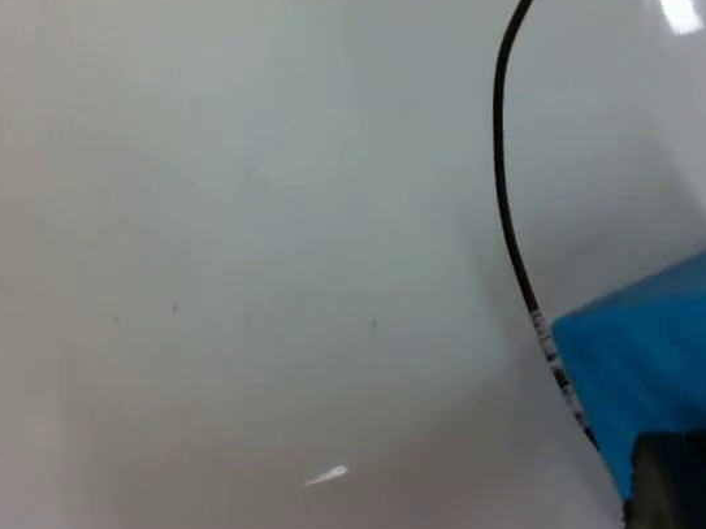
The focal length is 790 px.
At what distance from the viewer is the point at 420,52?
6.27 inches

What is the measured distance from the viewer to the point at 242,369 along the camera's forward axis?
0.14 metres

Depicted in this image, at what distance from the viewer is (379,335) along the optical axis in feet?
0.48

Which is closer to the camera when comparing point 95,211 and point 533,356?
point 95,211

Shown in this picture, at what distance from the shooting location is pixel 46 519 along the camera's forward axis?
0.12 meters

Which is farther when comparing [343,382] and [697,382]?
[343,382]

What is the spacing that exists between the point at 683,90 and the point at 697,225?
0.03 metres

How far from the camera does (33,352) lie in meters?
0.13

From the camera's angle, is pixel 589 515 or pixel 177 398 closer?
pixel 177 398

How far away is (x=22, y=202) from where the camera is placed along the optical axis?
5.13 inches

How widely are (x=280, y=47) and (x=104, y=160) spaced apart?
39 mm

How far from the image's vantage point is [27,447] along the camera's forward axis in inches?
4.88

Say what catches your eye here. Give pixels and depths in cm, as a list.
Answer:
- blue cube [680, 347]: 11.9 cm

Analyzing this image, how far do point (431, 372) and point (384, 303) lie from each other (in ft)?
0.05

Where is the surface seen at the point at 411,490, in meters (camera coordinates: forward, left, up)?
(0.143, -0.010, -0.040)

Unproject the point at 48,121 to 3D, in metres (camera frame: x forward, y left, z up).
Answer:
(0.134, 0.050, 0.024)

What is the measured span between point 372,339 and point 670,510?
0.205ft

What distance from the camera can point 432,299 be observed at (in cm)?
15.0
